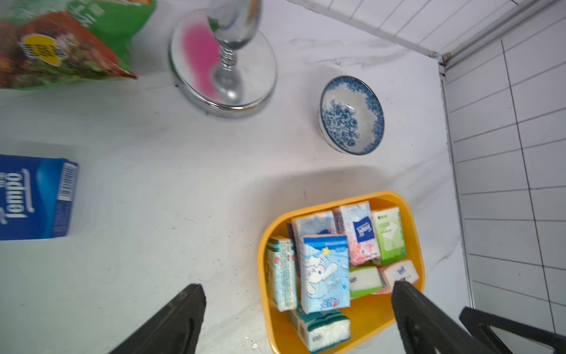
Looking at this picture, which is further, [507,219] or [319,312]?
[507,219]

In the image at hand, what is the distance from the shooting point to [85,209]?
21.1cm

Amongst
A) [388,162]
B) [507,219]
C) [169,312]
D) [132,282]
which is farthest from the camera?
[507,219]

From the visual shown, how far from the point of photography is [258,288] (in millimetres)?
266

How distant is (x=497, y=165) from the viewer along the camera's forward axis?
17.18 inches

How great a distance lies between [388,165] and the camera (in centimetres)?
38.4

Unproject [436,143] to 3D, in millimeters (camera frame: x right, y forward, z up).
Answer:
(327, 453, 73)

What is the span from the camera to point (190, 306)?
81 millimetres

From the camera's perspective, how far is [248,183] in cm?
27.9

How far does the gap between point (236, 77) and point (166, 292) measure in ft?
0.86

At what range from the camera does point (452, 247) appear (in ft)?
1.40

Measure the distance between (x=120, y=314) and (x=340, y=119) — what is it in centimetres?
37.3

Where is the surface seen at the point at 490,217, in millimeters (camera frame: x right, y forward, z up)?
(442, 444, -84)

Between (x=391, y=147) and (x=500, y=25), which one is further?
(x=500, y=25)

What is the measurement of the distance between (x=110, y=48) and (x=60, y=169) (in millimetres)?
132

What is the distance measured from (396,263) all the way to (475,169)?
36.7cm

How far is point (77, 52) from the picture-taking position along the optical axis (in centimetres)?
18.6

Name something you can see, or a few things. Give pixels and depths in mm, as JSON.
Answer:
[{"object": "chrome metal stand", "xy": [226, 70], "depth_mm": 265}]
